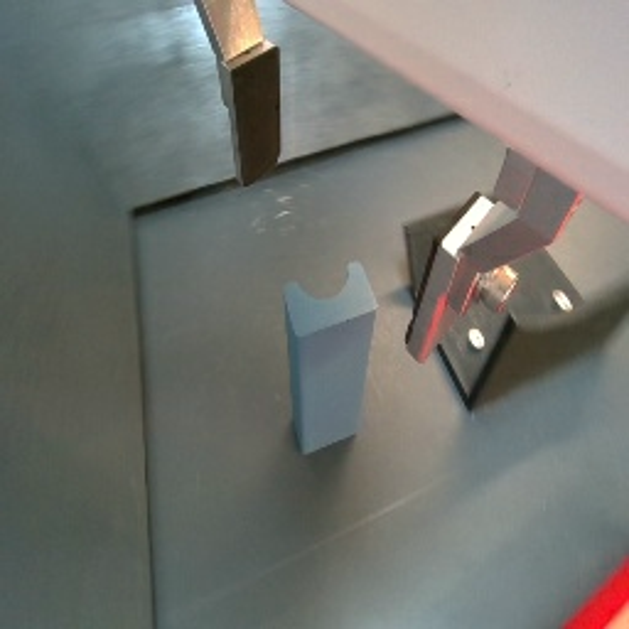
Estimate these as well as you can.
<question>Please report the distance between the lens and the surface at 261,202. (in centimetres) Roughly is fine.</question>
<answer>about 35 centimetres</answer>
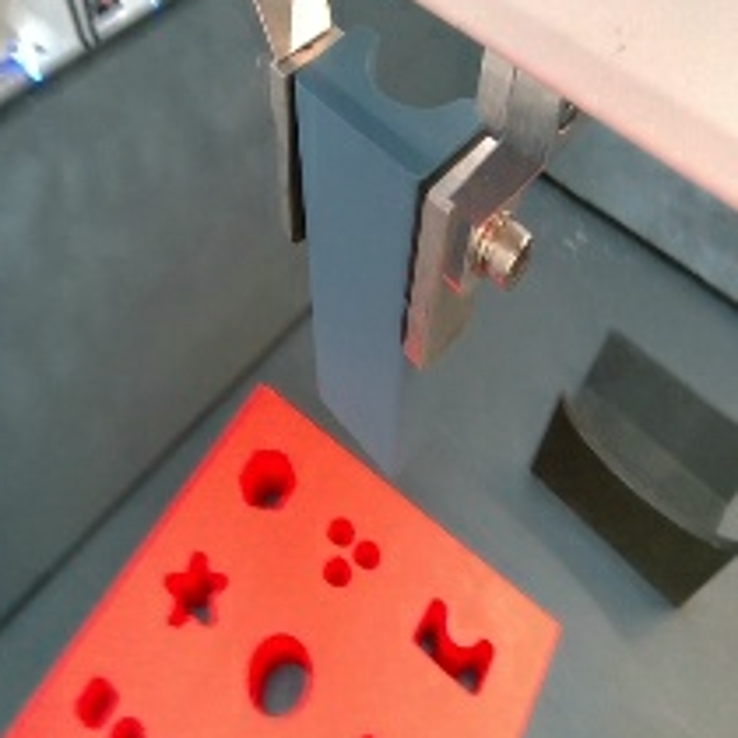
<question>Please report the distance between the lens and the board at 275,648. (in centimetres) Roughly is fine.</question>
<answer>about 33 centimetres</answer>
